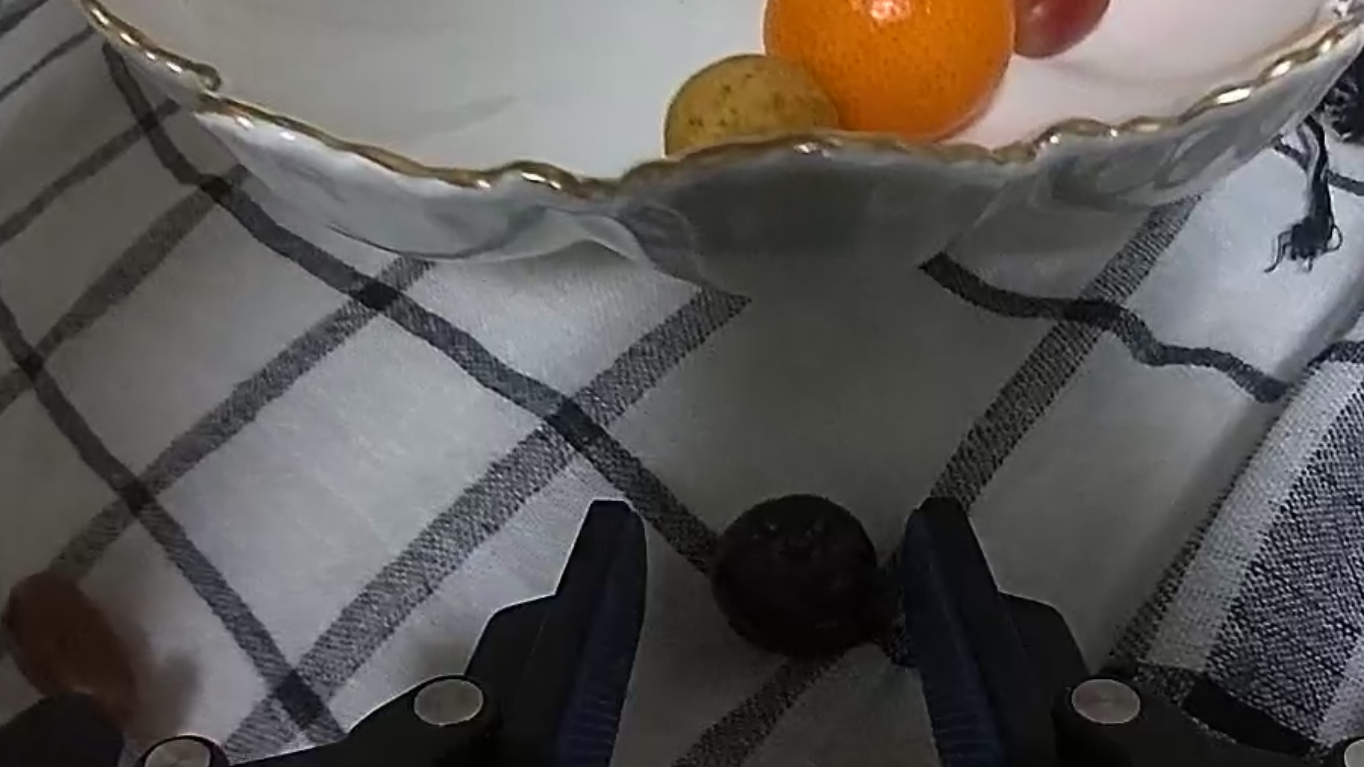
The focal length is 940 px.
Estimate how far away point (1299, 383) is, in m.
0.13
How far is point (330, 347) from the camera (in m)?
0.15
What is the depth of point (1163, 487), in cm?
13.3
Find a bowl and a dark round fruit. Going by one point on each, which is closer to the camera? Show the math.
Bowl: at (427, 82), depth ≈ 18.3 cm
Dark round fruit: at (798, 574), depth ≈ 11.9 cm
Depths: 11.9 < 18.3
Closer to the camera: dark round fruit
